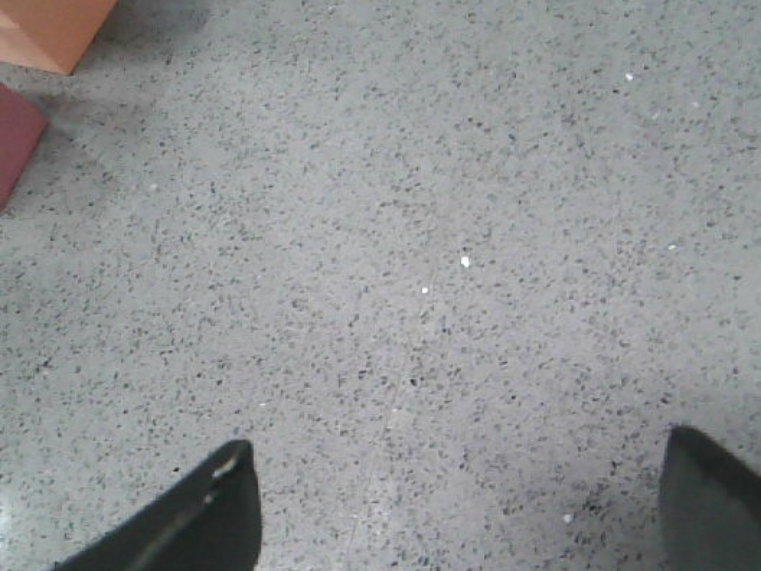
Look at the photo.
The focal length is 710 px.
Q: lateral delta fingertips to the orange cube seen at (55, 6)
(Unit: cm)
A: 21.4cm to the left, more or less.
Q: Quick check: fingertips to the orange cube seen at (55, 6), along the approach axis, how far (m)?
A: Roughly 0.302m ahead of the tips.
